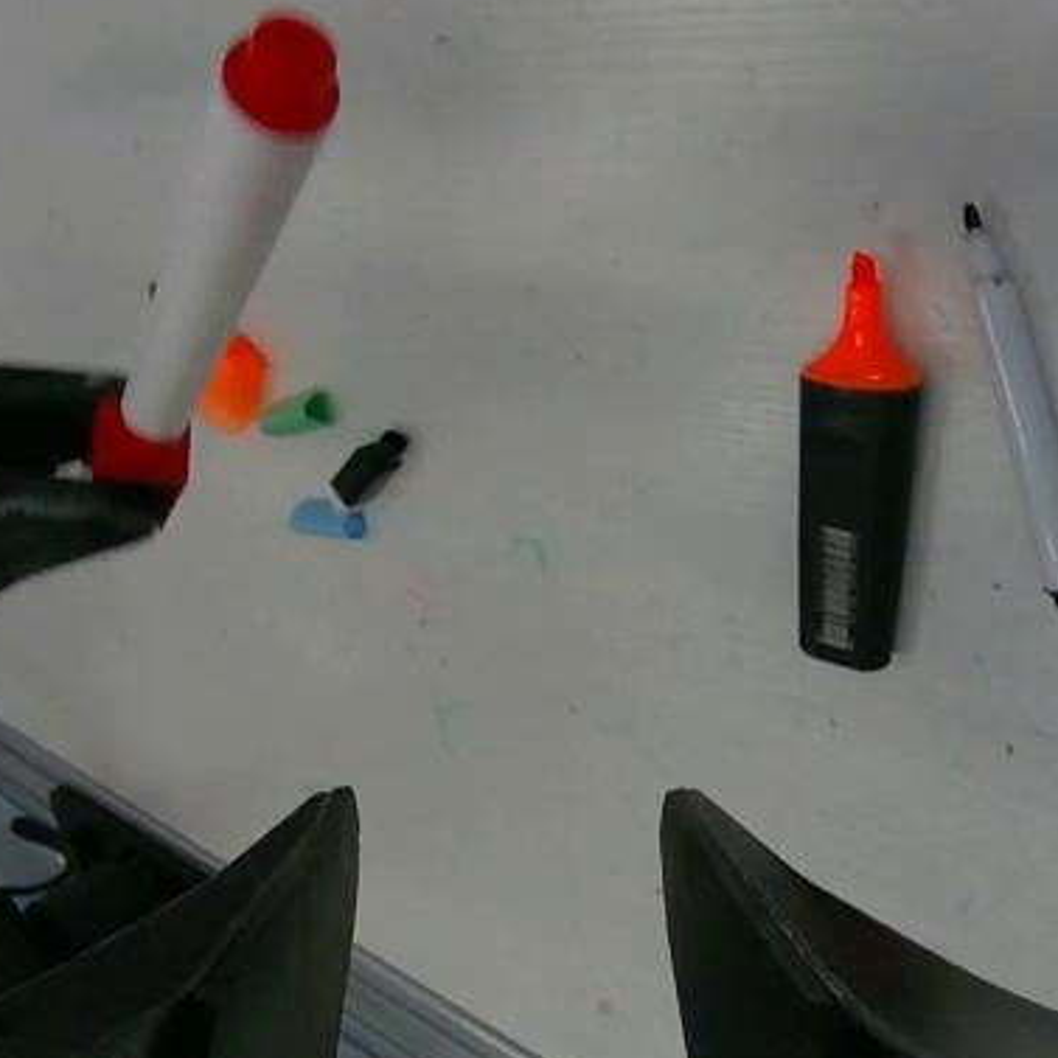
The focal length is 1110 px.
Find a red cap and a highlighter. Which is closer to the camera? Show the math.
Red cap: at (282, 85), depth ≈ 8.3 cm
Highlighter: at (862, 385), depth ≈ 23.9 cm
Compare the depths: 8.3 < 23.9
Answer: red cap
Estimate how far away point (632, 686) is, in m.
0.339
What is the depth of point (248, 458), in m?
0.428
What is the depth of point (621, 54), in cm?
26.5
